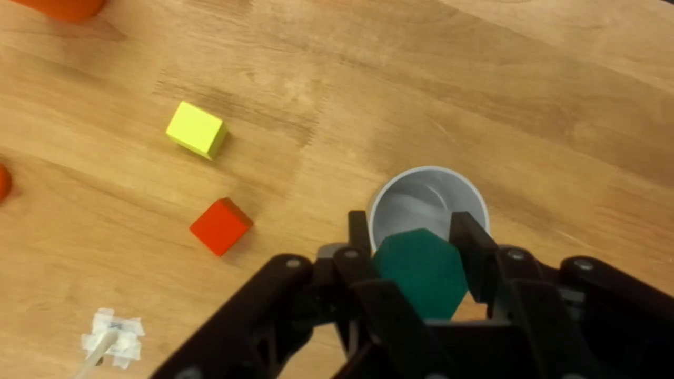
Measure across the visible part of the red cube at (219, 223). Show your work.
Real size ~ 3.4 cm
Edge pixels: (205, 210), (237, 241)
Size in pixels = sqrt((237 - 205)**2 + (241 - 210)**2) = 45 px
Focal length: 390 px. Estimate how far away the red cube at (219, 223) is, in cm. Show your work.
Depth = focal length * real size / size in pixels = 390 * 3.4 / 45 = 29.5 cm
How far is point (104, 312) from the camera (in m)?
0.322
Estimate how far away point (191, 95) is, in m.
0.317
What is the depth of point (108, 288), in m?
0.321
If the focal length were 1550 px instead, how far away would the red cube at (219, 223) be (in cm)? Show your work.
Depth = focal length * real size / size in pixels = 1550 * 3.4 / 45 = 117.1 cm
